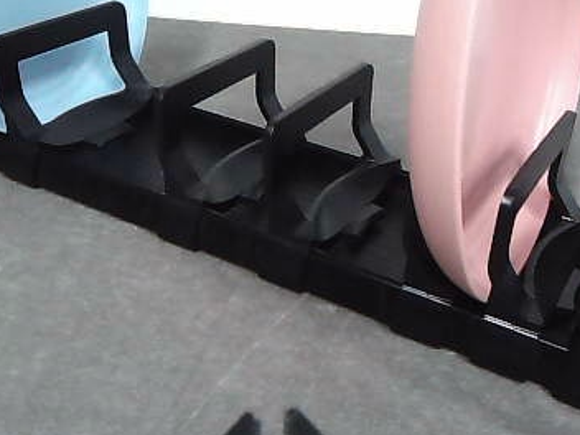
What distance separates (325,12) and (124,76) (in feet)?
0.90

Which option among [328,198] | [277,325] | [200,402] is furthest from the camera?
[328,198]

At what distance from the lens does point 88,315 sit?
0.33 meters

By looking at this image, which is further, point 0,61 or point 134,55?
point 134,55

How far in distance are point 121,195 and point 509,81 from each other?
20.3 cm

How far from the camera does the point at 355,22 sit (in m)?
0.71

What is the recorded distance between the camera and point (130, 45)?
497mm

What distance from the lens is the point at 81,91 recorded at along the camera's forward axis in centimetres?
47.2

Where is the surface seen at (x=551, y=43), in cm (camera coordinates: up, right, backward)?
(8.5, 12.9, -37.8)

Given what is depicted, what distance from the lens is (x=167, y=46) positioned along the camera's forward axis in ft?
2.10

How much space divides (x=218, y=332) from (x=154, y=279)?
0.05 metres

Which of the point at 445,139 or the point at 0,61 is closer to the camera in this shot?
the point at 445,139

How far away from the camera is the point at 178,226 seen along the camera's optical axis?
376 millimetres

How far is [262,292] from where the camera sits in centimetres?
35.0

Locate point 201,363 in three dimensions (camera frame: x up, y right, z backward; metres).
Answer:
(-0.060, -0.037, -0.305)

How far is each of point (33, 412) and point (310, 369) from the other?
4.32 inches

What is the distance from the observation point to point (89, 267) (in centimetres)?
35.7

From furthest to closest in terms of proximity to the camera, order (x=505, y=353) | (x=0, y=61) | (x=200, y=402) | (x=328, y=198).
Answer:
(x=0, y=61) → (x=328, y=198) → (x=505, y=353) → (x=200, y=402)

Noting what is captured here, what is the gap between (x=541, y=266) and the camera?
1.096 feet

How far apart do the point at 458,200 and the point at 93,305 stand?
0.17 m

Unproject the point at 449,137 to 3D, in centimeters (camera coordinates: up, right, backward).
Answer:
(2.5, 5.0, -23.9)

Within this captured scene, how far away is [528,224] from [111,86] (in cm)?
27.8

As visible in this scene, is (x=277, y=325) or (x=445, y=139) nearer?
(x=445, y=139)
